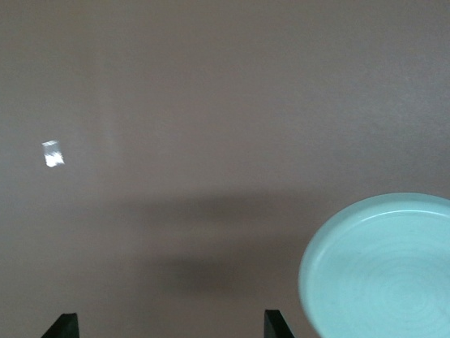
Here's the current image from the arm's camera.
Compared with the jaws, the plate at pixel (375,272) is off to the right.
